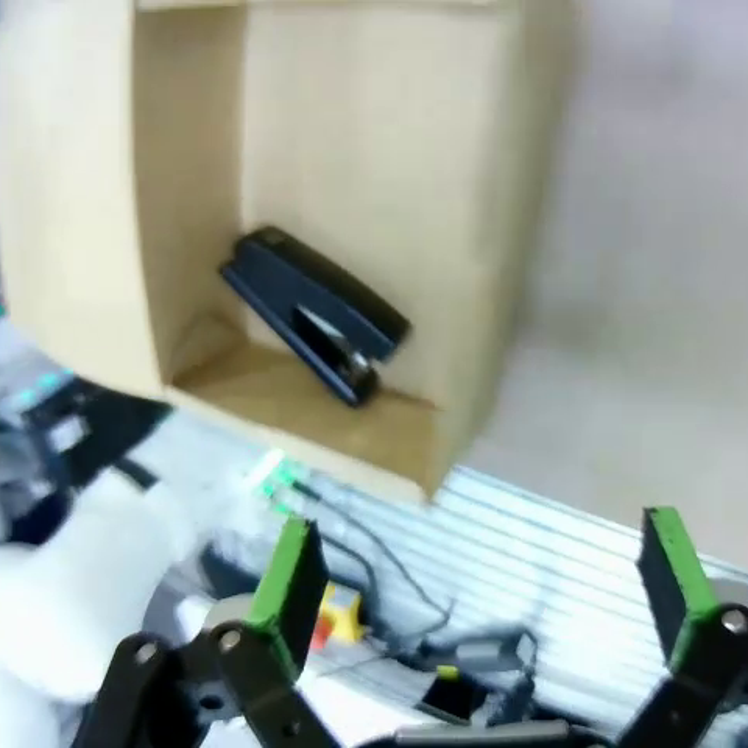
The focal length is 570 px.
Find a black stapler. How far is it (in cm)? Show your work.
Pixel: (324, 312)
Opposite edges: (284, 339), (349, 274)
Span in the image = √((349 - 284)² + (339 - 274)²) = 92 px
Physical span ≈ 5.5 cm
Depth = focal length · physical span / span in the image = 570 · 5.5 / 92 = 34.1 cm
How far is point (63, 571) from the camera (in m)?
0.362
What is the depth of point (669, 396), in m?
0.286
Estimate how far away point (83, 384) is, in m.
1.804
